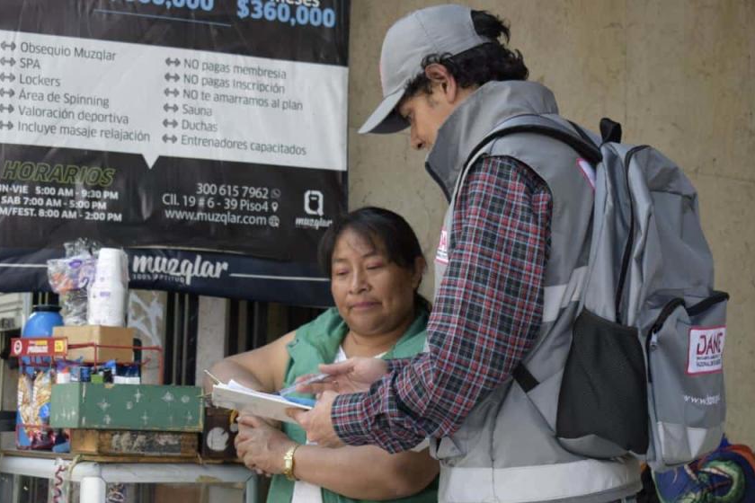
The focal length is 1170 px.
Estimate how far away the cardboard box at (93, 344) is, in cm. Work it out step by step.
Edges: (52, 335), (134, 338)
True size ≈ 22.8 cm
Apparent size = √((134 − 52)² + (338 − 335)²) = 82 px
Depth = focal length × true size ÷ apparent size = 1170 × 22.8 ÷ 82 = 325.3 cm
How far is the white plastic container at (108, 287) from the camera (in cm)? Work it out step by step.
Edges: (111, 247), (105, 326)
True size ≈ 22.9 cm
Apparent size = √((111 − 105)² + (326 − 247)²) = 79 px
Depth = focal length × true size ÷ apparent size = 1170 × 22.9 ÷ 79 = 339.2 cm
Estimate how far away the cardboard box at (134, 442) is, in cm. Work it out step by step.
Edges: (70, 442), (198, 445)
True size ≈ 33.7 cm
Apparent size = √((198 − 70)² + (445 − 442)²) = 128 px
Depth = focal length × true size ÷ apparent size = 1170 × 33.7 ÷ 128 = 308.0 cm
